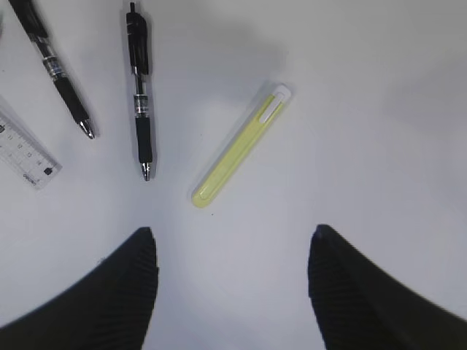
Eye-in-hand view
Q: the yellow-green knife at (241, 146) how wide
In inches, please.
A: 0.6 inches
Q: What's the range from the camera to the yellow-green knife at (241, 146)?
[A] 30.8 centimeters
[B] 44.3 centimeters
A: [A]
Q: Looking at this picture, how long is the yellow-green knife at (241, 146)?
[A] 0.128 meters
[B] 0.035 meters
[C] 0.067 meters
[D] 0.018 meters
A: [A]
